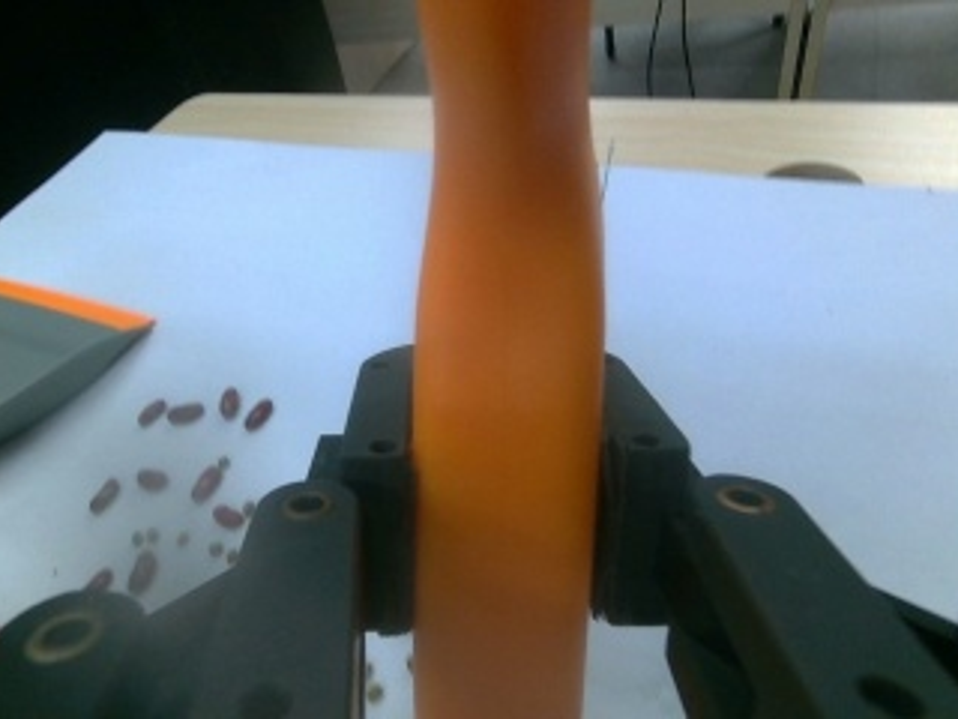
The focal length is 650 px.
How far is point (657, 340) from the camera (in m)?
0.266
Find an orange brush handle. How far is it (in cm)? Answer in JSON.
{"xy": [510, 322], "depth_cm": 7.5}
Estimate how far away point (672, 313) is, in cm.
27.3
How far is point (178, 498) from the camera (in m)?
0.278
